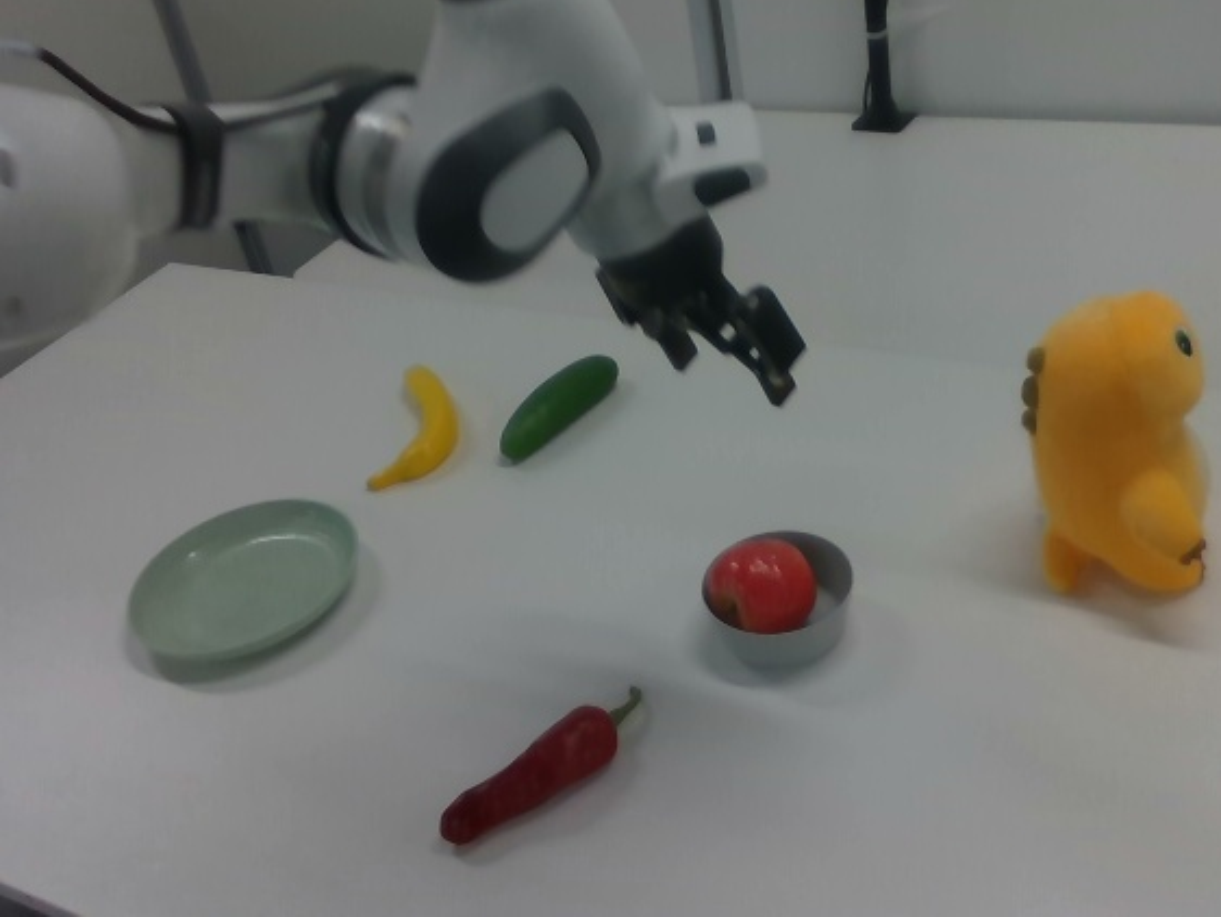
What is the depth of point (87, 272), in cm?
52.1
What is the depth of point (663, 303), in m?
0.805
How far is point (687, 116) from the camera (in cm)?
76.9
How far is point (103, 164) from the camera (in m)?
0.527
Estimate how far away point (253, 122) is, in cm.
68.6
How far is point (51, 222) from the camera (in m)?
0.502
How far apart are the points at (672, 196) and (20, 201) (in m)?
0.351
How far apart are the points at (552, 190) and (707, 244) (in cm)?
15.0
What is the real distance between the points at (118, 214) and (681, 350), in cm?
45.9
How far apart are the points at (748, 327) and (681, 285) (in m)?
0.048
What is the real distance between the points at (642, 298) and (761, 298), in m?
0.073
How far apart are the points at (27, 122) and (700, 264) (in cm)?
39.1
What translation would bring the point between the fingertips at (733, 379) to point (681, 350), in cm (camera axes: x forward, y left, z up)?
1.8, 3.6, 2.0
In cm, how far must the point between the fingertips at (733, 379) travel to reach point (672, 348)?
4.9
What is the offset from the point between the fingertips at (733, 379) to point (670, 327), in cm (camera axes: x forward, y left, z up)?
0.4, 4.4, 3.6
